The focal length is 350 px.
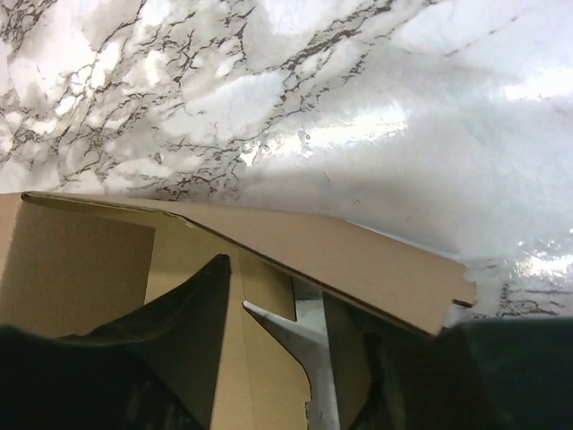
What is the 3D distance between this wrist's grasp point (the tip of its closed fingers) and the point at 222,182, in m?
0.051

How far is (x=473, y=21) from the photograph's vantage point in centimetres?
11.1

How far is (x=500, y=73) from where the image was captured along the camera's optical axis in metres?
0.110

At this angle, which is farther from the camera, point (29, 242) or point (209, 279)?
point (29, 242)

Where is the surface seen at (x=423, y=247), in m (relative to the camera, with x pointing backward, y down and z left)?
(-0.132, 0.012, -0.051)

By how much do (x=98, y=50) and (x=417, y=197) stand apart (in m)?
0.191

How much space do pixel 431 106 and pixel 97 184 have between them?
0.654ft

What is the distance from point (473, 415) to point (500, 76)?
0.371ft

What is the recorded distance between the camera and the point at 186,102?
6.83 inches

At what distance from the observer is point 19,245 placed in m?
0.132

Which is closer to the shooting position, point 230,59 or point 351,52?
point 351,52

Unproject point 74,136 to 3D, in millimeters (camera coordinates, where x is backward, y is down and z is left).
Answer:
(-223, -51, 137)

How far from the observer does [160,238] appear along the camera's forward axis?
201mm

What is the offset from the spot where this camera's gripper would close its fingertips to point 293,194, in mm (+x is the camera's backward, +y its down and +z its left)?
(-6, -29, -8)

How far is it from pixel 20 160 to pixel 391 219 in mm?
275

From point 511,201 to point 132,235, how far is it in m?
0.174

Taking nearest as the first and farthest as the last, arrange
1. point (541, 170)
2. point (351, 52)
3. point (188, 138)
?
1. point (541, 170)
2. point (351, 52)
3. point (188, 138)

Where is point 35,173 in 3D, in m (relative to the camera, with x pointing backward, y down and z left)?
(-0.254, -0.032, 0.185)

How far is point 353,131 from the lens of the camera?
0.137 m

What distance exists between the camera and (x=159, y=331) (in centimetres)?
7.3

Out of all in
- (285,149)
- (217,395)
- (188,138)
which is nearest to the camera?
(285,149)

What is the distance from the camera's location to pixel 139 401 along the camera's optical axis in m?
0.061

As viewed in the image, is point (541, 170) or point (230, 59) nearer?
point (541, 170)

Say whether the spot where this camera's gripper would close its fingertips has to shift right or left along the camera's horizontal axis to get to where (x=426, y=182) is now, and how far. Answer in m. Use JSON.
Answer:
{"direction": "right", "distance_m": 0.056}

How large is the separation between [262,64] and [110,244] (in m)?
0.113

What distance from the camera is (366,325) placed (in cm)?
7.7

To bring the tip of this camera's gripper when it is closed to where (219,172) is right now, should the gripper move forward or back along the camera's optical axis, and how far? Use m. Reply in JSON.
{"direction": "forward", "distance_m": 0.023}
